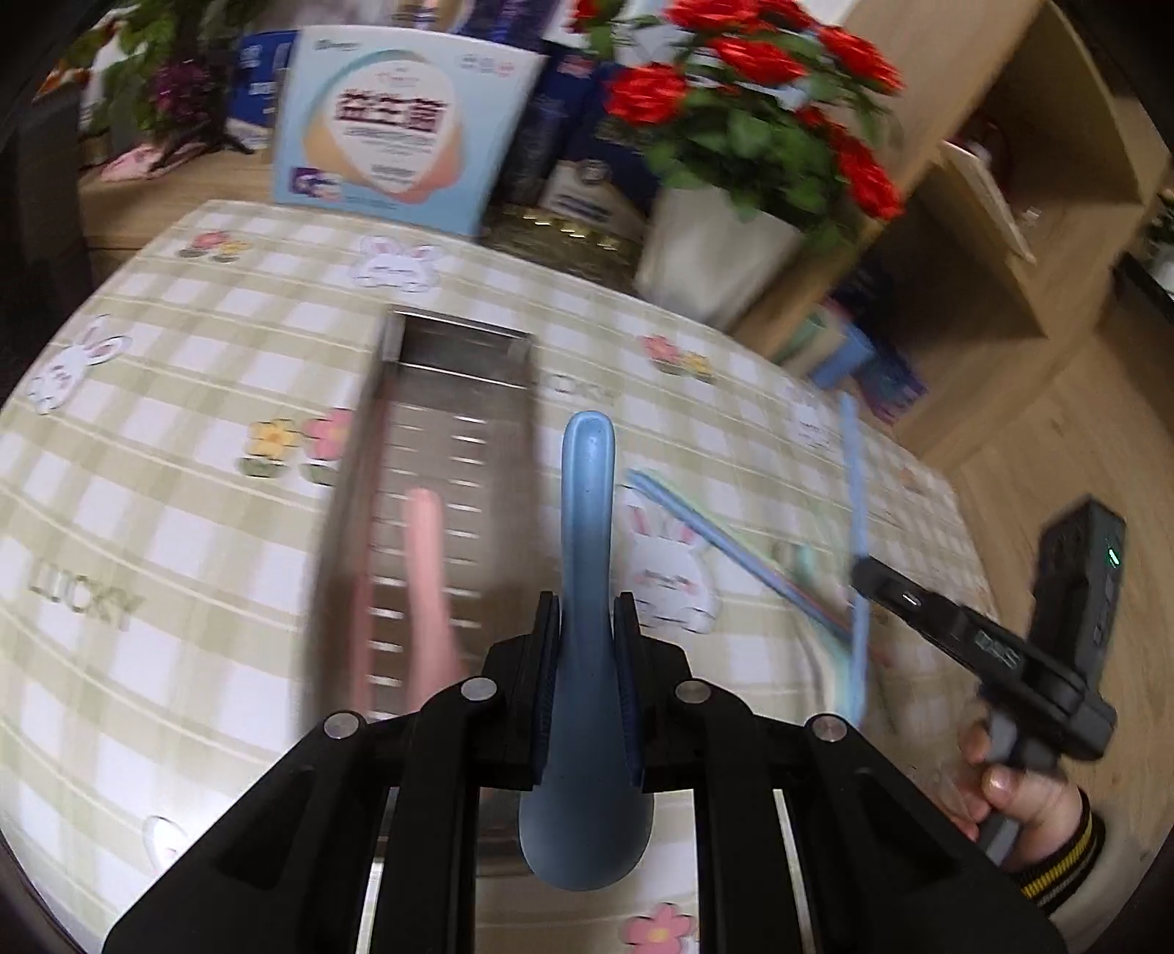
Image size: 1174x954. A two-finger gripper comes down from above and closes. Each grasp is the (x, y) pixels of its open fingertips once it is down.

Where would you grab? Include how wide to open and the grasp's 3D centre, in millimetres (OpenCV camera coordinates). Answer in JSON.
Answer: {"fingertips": [[335, 376], [415, 415]], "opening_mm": 58, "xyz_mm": [-122, -54, 238]}

